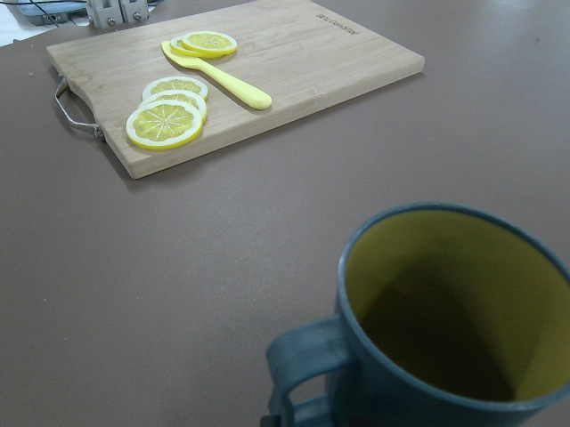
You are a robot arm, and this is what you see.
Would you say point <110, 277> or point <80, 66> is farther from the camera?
point <80, 66>
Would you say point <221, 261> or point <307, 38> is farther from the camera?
point <307, 38>
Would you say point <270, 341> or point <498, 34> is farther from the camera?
point <498, 34>
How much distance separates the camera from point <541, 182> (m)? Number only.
0.328
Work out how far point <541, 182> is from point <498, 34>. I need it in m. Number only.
0.300
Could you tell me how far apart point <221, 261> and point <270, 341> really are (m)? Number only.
0.064
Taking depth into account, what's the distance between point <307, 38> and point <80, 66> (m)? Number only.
0.240
